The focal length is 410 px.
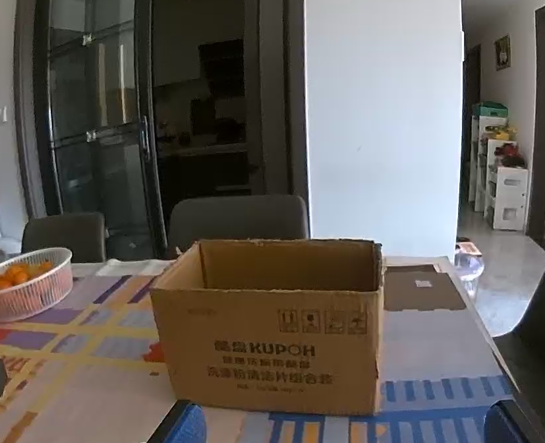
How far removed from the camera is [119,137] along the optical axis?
6.067 feet

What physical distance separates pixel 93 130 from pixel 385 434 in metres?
1.952

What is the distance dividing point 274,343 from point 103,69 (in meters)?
1.859

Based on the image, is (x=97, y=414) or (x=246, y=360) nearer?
(x=246, y=360)

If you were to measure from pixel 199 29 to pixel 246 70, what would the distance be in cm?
43.1

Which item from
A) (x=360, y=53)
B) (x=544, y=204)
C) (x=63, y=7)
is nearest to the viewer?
(x=360, y=53)

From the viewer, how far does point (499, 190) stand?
3.216 metres

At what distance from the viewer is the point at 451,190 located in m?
1.462

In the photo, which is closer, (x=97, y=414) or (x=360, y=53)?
(x=97, y=414)

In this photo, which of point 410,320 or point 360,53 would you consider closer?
point 410,320

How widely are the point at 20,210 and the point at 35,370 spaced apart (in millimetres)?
1813

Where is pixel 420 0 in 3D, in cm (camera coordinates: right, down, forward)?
(50.3, -86.0, 130.3)

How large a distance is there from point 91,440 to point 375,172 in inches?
53.19

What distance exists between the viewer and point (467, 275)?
190.3 cm

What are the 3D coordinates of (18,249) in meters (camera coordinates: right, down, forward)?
(-1.402, 0.086, 1.915)

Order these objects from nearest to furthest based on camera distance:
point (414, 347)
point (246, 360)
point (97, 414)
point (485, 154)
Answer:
point (246, 360) → point (97, 414) → point (414, 347) → point (485, 154)

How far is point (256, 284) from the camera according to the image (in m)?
0.514

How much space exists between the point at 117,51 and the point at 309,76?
0.962 metres

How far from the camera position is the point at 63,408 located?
1.405 feet

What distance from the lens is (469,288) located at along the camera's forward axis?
1.934 meters

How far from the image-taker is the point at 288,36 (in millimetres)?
1481

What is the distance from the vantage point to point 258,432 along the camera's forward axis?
14.76 inches

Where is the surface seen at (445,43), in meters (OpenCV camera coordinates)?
(0.604, -0.695, 1.325)
